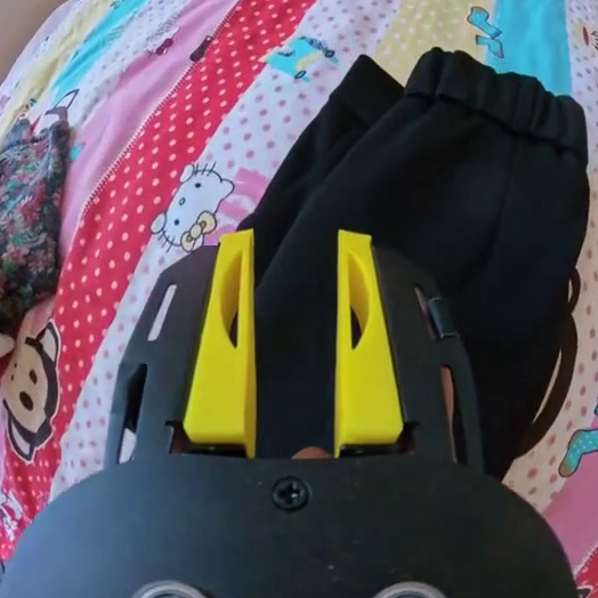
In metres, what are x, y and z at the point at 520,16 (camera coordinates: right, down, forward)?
(0.236, -0.274, 0.191)

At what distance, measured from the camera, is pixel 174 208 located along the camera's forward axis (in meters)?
0.240

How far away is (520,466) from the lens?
0.160 m

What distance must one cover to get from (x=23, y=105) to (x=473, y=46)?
702 millimetres

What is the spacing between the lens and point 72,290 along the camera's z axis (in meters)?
0.262

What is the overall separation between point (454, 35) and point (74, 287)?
0.421m

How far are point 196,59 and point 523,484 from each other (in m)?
0.460

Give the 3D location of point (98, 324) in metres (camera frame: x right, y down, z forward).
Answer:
(-0.175, 0.028, 0.249)

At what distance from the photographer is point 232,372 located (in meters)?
0.074

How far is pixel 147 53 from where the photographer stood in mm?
291

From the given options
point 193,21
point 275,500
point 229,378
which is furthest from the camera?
point 193,21

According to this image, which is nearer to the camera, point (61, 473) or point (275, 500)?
point (275, 500)

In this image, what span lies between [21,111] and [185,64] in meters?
0.411

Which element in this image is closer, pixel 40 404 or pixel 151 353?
pixel 151 353

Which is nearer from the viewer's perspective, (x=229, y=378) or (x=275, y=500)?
(x=275, y=500)

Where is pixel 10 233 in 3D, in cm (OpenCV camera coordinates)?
(-31.6, -5.9, 25.7)

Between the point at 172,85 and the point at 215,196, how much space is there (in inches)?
6.34

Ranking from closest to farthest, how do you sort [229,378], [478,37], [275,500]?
[275,500], [229,378], [478,37]

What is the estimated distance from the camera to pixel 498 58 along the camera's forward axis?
0.196 m

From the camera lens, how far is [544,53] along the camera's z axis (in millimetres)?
186

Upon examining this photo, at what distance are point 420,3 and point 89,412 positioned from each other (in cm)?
48.5

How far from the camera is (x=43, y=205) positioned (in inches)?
10.84

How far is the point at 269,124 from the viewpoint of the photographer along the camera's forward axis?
22.4 cm
